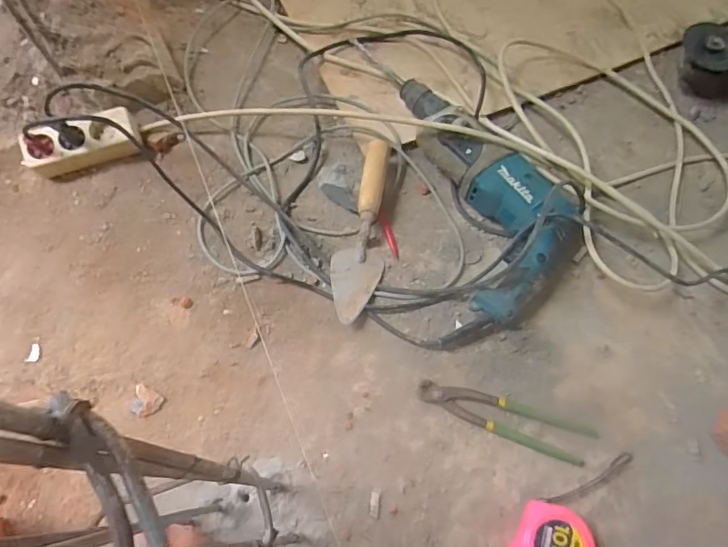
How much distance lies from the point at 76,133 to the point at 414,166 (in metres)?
0.486

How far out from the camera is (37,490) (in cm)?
58.9

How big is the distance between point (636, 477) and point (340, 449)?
1.223 feet

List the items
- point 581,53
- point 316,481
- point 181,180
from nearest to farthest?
point 316,481 < point 181,180 < point 581,53

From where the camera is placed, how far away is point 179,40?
0.853m

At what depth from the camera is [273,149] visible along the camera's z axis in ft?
2.554

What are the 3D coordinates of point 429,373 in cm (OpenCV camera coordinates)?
(8.6, 13.3, 64.2)

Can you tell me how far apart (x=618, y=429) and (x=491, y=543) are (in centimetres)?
21.8

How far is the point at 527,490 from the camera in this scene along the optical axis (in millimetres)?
590

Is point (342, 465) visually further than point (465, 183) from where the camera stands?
No

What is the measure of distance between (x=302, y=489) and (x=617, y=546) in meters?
0.387

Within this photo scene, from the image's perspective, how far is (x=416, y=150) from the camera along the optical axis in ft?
2.532

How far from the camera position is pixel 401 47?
2.748ft

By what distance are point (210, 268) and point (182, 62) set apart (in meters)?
0.370

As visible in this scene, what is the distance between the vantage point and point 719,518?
1.872 feet

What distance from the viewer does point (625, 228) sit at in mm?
715

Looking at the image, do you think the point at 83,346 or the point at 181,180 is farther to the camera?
the point at 181,180

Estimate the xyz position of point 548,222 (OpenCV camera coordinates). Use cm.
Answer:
(24.6, -6.6, 65.8)

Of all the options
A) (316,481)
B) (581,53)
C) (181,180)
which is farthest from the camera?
(581,53)

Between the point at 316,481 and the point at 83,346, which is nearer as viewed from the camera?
the point at 316,481

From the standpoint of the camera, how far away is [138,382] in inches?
25.31

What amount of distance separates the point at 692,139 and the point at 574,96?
0.191 meters

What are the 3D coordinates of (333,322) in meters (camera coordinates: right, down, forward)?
(-0.042, 0.069, 0.678)
